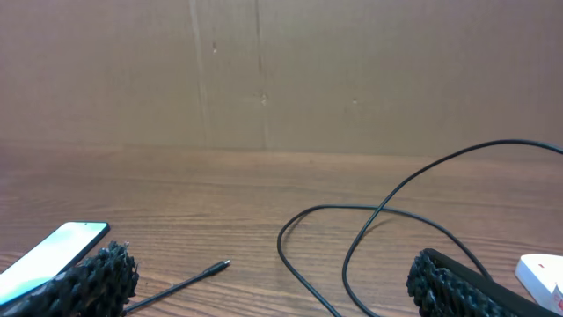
Question: How far past the fingertips, in the pointing direction, is the phone located at (62, 250)? No need to be exact. Use a full sentence.
Answer: Projected onto the approach axis, the distance from the fingertips to the phone located at (62, 250) comes to 213 mm.

Question: Relative to my fingertips, how far to the side is the phone located at (62, 250)? No need to be exact. Use a full sentence.
Answer: I need to move sideways to line up with the phone located at (62, 250), and the move is 286 mm left.

